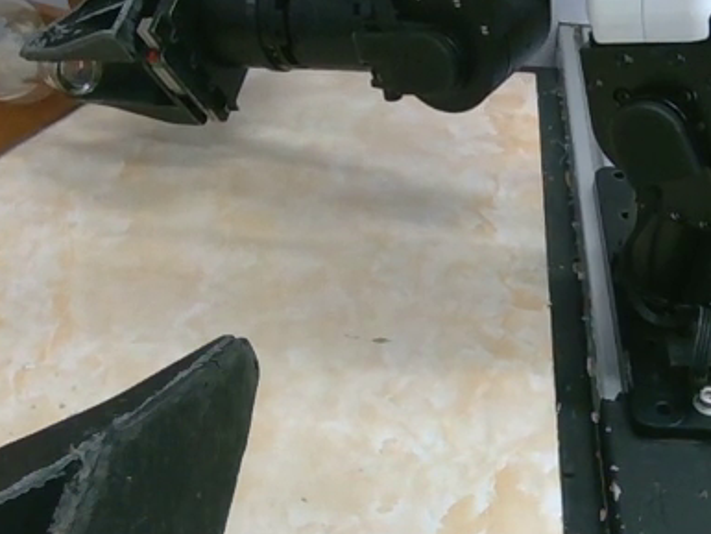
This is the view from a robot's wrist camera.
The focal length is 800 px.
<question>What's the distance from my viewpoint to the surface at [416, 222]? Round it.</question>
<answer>Around 0.47 m</answer>
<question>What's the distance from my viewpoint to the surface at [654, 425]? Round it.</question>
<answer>Around 0.34 m</answer>
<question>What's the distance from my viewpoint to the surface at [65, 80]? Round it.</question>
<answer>Around 0.50 m</answer>
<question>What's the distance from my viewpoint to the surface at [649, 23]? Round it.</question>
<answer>Around 0.30 m</answer>
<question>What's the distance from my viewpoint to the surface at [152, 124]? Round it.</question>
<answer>Around 0.55 m</answer>
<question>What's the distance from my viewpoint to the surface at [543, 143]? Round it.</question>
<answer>Around 0.53 m</answer>
